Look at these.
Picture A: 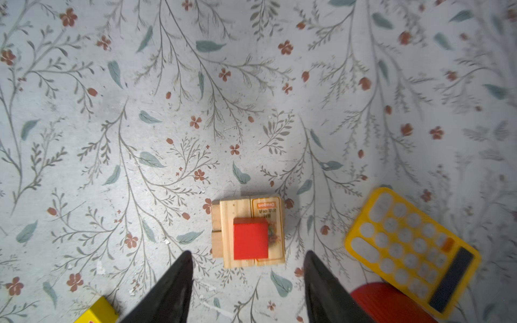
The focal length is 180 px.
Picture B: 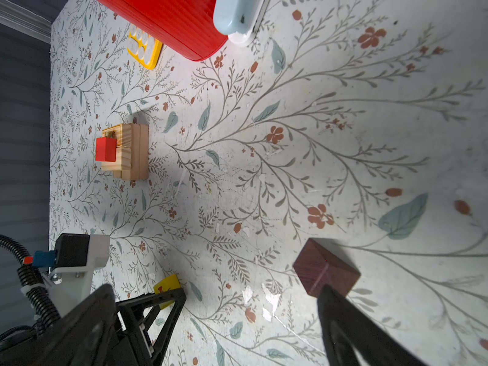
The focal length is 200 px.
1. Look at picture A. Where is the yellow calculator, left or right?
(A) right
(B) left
(A) right
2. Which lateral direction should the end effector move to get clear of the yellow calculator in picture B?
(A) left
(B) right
(B) right
